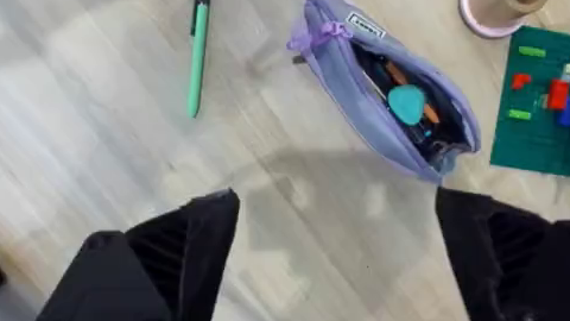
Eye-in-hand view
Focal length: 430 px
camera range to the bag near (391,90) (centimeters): 43.8
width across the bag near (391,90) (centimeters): 8.0
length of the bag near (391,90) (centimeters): 21.5
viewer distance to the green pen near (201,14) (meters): 0.438
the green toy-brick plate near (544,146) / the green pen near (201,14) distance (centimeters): 40.4
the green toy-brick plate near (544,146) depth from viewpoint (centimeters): 50.2
